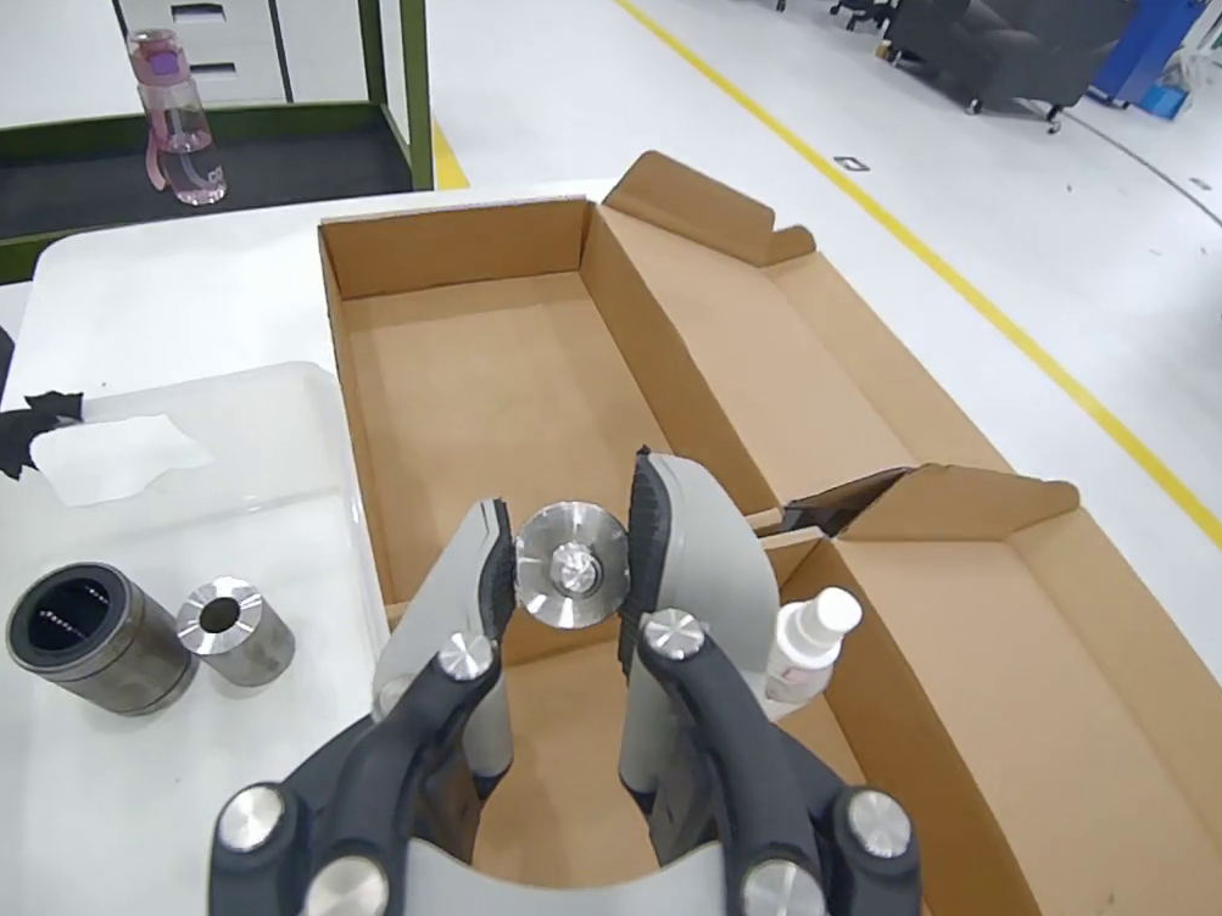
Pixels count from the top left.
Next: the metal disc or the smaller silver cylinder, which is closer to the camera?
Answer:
The metal disc.
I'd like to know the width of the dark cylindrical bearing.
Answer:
5.5 centimeters.
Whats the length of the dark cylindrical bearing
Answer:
8.3 centimeters.
